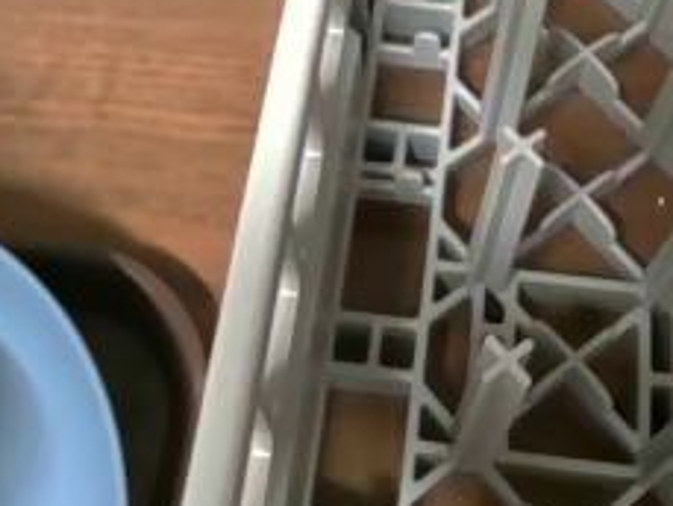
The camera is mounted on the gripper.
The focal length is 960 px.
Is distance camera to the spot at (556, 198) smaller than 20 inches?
Yep
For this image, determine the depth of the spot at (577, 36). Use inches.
13.1 inches
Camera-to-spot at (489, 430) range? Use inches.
9.2 inches
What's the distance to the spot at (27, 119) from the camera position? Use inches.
13.2 inches
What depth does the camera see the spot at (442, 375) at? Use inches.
11.1 inches
